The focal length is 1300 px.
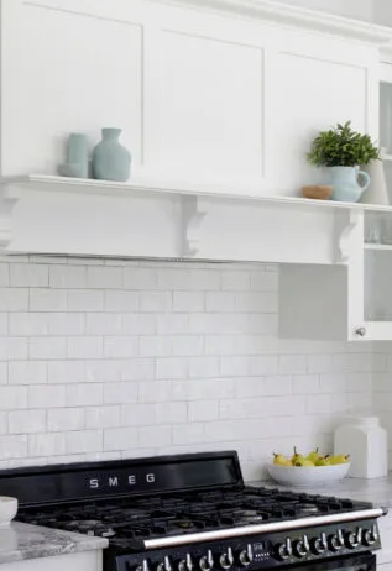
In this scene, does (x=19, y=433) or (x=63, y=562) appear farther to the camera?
(x=19, y=433)

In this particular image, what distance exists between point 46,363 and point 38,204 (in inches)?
25.5

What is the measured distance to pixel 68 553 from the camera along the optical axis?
3.59 m

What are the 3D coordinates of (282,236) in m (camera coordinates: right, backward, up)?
(0.31, -4.68, 0.17)

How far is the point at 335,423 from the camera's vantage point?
17.7ft

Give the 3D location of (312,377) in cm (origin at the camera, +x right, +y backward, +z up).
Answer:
(48, -533, -38)

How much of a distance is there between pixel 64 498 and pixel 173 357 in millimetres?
736

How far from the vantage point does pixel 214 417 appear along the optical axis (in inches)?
194

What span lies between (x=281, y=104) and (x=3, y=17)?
1173 millimetres

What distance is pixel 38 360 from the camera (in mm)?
4348

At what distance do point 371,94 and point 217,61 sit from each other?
0.81 m

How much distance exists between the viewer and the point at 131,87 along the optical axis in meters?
4.15

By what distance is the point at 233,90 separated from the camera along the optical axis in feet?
14.6

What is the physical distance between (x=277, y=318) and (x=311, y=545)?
1229mm

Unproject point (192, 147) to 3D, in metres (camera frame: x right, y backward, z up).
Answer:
(-0.01, -4.31, 0.45)

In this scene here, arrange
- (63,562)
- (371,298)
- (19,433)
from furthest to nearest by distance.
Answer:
(371,298), (19,433), (63,562)

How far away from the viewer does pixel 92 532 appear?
12.2 ft

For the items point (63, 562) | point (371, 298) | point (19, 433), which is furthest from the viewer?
point (371, 298)

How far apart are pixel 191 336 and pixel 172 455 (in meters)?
0.45

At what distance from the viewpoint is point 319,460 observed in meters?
4.99

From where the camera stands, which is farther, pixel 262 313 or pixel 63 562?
pixel 262 313

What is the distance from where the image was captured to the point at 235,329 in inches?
198
